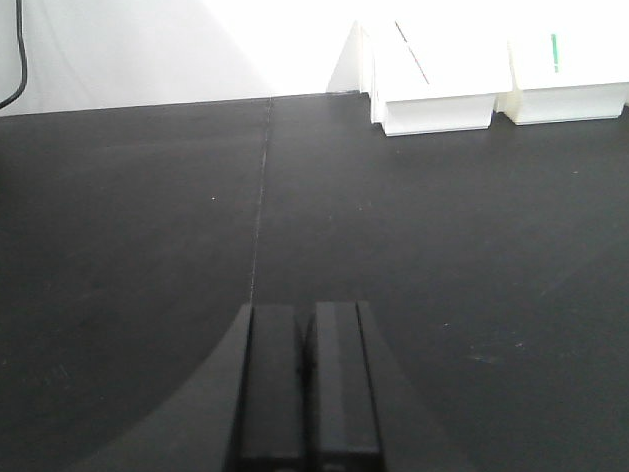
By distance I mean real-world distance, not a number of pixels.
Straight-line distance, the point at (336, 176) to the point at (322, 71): 12.2 in.
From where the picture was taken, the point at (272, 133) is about 25.7 in away.
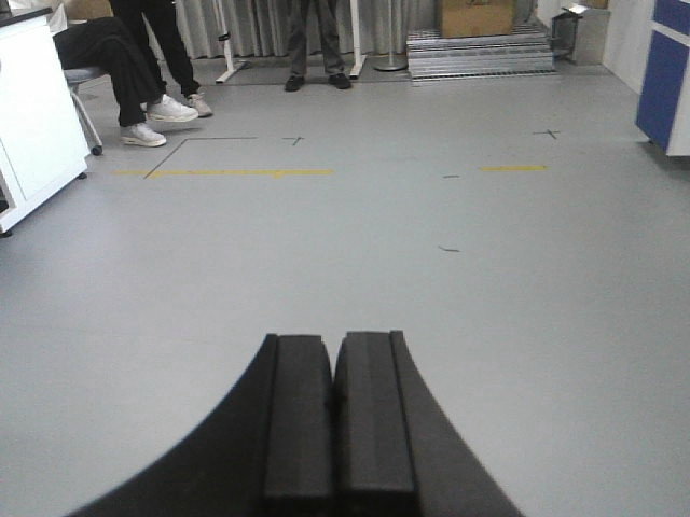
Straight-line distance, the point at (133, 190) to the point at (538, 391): 75.9 in.
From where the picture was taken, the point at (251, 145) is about 111.4 in away.
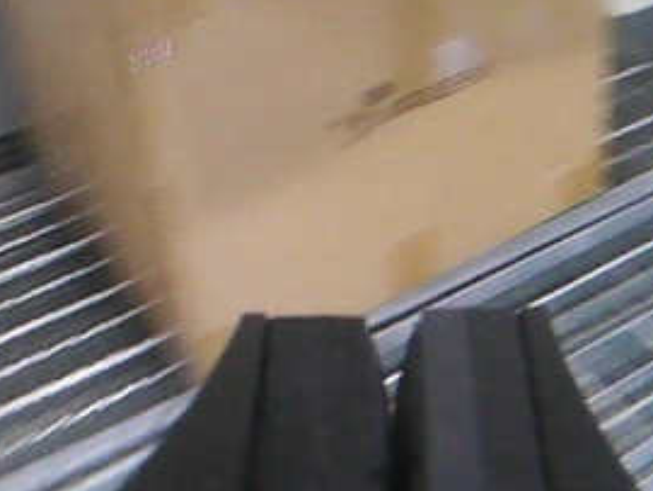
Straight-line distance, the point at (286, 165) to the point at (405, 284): 8.6 in.
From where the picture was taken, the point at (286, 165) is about 40.6 in away.
